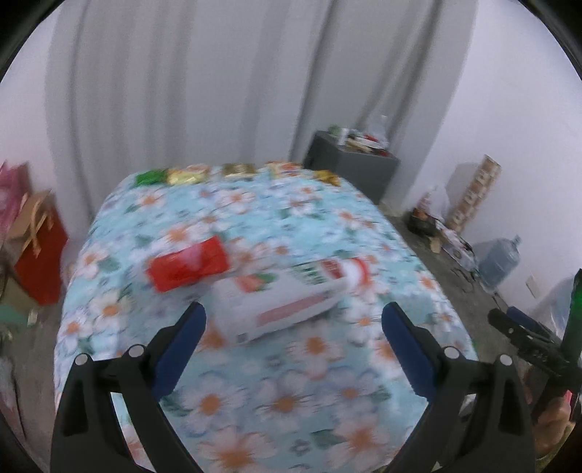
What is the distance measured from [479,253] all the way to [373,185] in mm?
1110

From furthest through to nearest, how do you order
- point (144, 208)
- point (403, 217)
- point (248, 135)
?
point (403, 217) > point (248, 135) > point (144, 208)

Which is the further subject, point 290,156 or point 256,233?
point 290,156

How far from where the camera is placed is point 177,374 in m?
0.070

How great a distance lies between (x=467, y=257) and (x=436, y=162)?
0.751 meters

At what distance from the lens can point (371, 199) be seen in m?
1.519

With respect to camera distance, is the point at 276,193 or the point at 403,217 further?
the point at 403,217

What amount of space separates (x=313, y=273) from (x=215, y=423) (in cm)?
17.8

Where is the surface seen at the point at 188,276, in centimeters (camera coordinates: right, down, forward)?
(-11.6, 3.5, 23.5)

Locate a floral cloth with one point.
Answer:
(291, 397)

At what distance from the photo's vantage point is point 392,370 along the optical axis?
21.1 centimetres

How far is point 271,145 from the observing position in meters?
1.121

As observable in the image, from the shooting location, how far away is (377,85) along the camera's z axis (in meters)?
1.172

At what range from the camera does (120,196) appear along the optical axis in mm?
326

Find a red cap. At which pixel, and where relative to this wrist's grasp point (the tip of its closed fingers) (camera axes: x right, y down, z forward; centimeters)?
(363, 271), offset (9.3, -0.1, 14.4)

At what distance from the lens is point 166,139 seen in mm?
906

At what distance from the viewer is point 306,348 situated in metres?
0.217

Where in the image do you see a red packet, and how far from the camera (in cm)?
[187, 263], 24.1 cm

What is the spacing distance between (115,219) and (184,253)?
0.555 ft

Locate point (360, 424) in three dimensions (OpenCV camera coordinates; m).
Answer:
(0.068, 0.175, 0.159)
